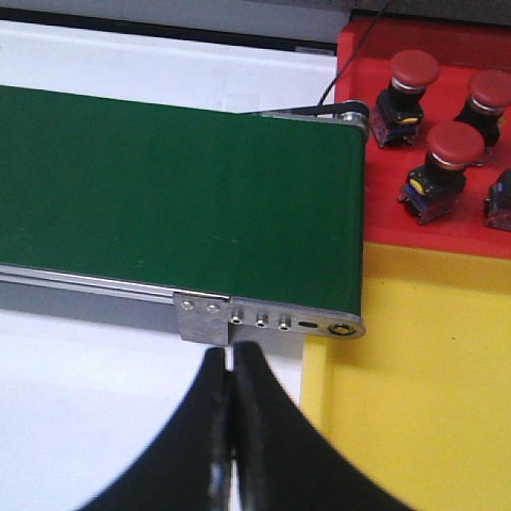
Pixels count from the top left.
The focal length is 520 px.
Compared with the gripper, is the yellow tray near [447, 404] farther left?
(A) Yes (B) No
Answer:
(B)
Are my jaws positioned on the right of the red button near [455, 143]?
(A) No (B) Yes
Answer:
(A)
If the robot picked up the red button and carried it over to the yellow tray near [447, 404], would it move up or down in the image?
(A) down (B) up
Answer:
(A)
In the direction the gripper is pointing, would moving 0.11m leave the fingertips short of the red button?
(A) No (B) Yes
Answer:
(B)
